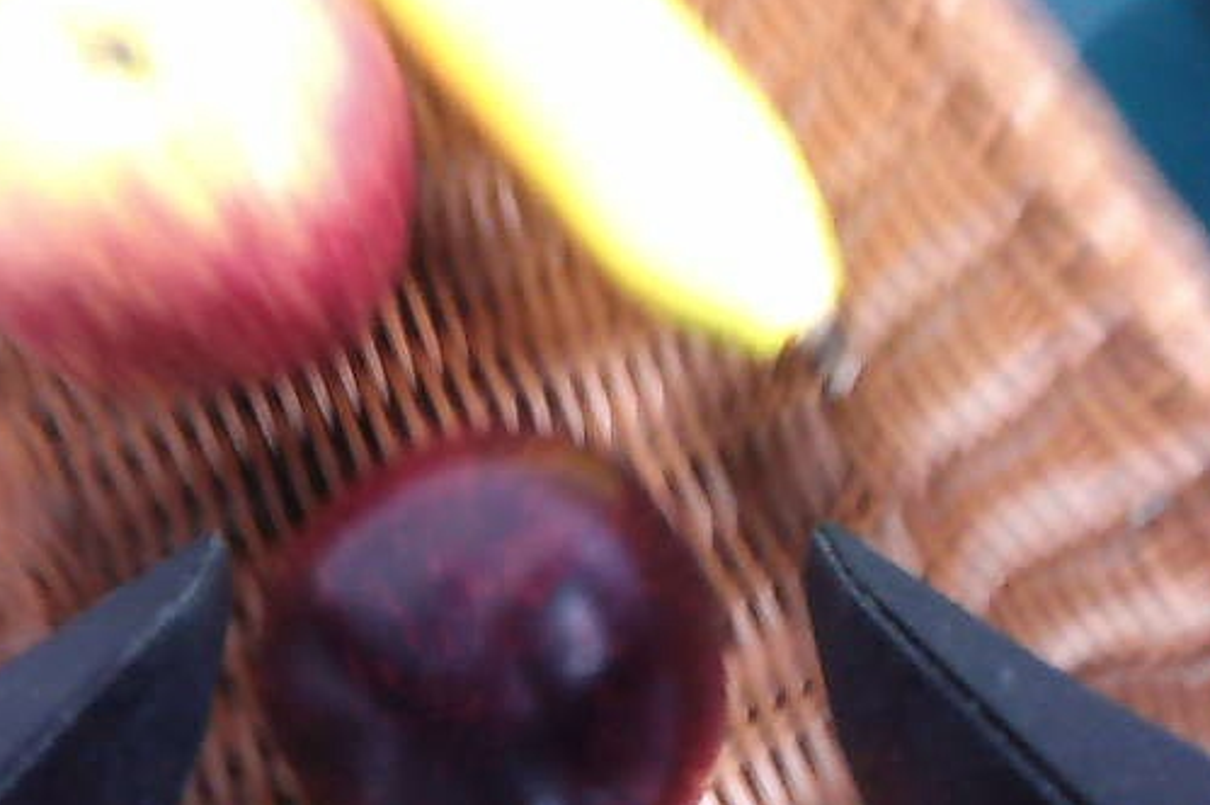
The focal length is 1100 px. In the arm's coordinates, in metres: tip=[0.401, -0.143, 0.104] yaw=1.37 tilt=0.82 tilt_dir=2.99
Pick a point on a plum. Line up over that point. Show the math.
Plum: pixel (500, 658)
Going straight down, the gripper lands at: (534, 572)
Offset right in the picture ~ -0.004 m
Offset up in the picture ~ -0.009 m
Picture right, in the arm's axes = (cos(yaw), sin(yaw)) = (cos(1.37), sin(1.37)) = (0.199, 0.980)
Picture up, in the arm's axes = (-sin(yaw), cos(yaw)) = (-0.980, 0.199)
Move = offset right * picture right + offset up * picture up = -0.004 * (0.199, 0.980) + (-0.009) * (-0.980, 0.199) = (0.008, -0.006) m
Target = tip + move = (0.401, -0.143) + (0.008, -0.006) = (0.409, -0.149) m
Distance to move = sqrt(0.008**2 + (-0.006)**2) = 0.010 m
Lined up before the move (within 0.02 m)? 0.010 < 0.02, so yes
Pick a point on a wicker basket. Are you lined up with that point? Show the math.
Wicker basket: pixel (988, 440)
Going straight down, the gripper lands at: (534, 572)
Offset right in the picture ~ 0.068 m
Offset up in the picture ~ 0.027 m
Picture right, in the arm's axes = (cos(yaw), sin(yaw)) = (cos(1.37), sin(1.37)) = (0.199, 0.980)
Picture up, in the arm's axes = (-sin(yaw), cos(yaw)) = (-0.980, 0.199)
Move = offset right * picture right + offset up * picture up = 0.068 * (0.199, 0.980) + 0.027 * (-0.980, 0.199) = (-0.013, 0.072) m
Target = tip + move = (0.401, -0.143) + (-0.013, 0.072) = (0.388, -0.071) m
Distance to move = sqrt((-0.013)**2 + 0.072**2) = 0.073 m
Lined up (within 0.02 m)? 0.073 >= 0.02, so no
